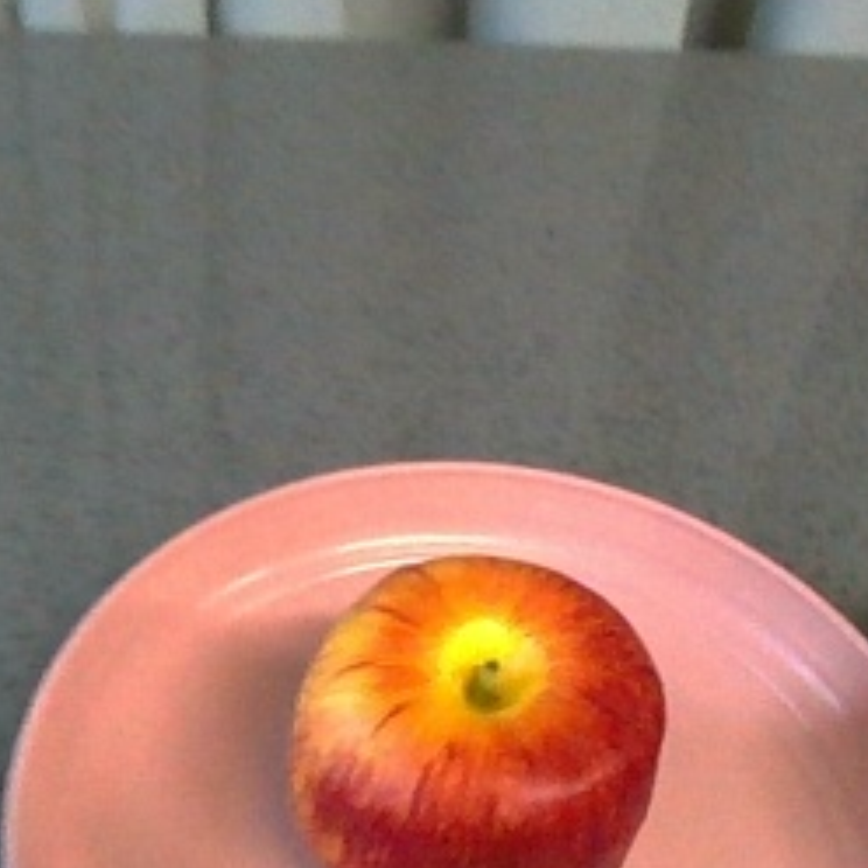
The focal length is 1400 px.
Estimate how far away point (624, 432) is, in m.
0.422
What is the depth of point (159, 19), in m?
0.604
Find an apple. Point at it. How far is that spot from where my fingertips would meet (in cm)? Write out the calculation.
Where the fingertips would meet: pixel (475, 769), depth ~ 10.2 cm
Apple: pixel (481, 701), depth ~ 24.9 cm
Forward = object depth - fingertip depth = 24.9 - 10.2 = 14.7 cm
Right of the fingertips ~ 1.4 cm
Down from the fingertips ~ 1.9 cm
Straight-line distance = sqrt(forward**2 + right**2 + down**2) = sqrt(14.7**2 + 1.4**2 + 1.9**2) = 14.9 cm
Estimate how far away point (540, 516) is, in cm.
35.4
